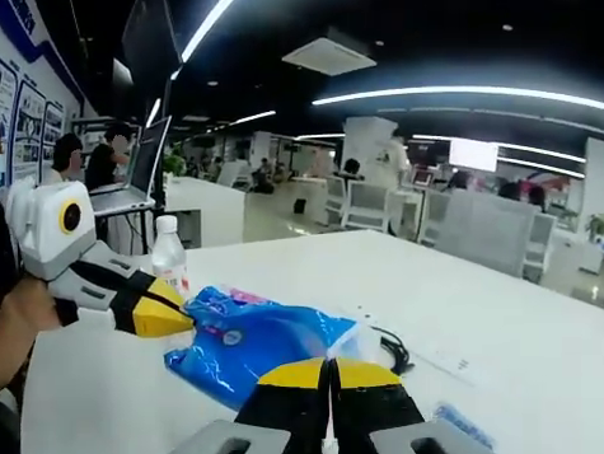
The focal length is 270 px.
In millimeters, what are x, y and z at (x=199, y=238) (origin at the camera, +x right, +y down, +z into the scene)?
(-850, 88, 2110)

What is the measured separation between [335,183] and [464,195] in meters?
2.526

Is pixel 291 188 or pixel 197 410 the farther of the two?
pixel 291 188

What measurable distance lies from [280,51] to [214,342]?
4318mm

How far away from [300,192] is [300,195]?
0.050 meters

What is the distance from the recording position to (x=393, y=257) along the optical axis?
821 mm

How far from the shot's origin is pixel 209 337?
0.532 feet

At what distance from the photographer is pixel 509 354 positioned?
1.067 ft

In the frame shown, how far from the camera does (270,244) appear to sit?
860 millimetres

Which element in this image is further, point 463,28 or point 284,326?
point 463,28

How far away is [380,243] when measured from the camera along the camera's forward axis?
3.161 feet

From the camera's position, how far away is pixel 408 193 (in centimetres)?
345.1

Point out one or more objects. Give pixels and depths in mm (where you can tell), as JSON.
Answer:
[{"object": "clear bottle", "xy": [168, 257]}, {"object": "small blue packet", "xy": [459, 426]}, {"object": "table", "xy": [555, 361]}, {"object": "blue bag", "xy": [249, 342], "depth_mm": 151}]

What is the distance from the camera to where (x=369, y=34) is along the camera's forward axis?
271.3 centimetres

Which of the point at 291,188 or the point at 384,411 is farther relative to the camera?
the point at 291,188

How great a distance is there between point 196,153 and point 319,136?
106.44 inches

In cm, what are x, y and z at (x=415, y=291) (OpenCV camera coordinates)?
(26.4, 15.2, 58.1)

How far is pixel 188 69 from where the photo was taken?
401.8cm
